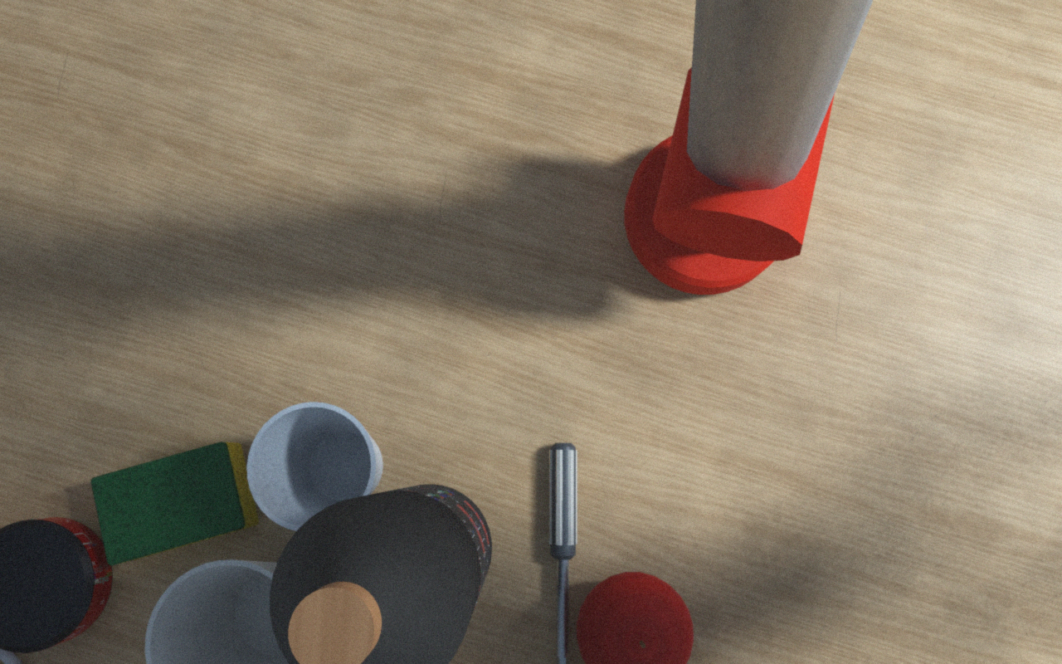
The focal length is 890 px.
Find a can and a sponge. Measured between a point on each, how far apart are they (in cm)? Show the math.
Can: pixel (50, 583), depth ≈ 57.9 cm
Sponge: pixel (173, 501), depth ≈ 58.5 cm
Gap in the image plane ≈ 9.4 cm
Depth gap = 58.5 − 57.9 = 0.6 cm
Straight-line distance = √(gap in the image plane² + depth gap²) = √(9.4² + 0.6²) = 9.4 cm
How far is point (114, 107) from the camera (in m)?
0.664
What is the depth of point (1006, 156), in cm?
66.1
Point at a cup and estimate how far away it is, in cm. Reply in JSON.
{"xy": [216, 617], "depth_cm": 58.0}
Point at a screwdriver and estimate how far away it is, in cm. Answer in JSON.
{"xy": [562, 533], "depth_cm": 60.2}
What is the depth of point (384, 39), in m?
0.673
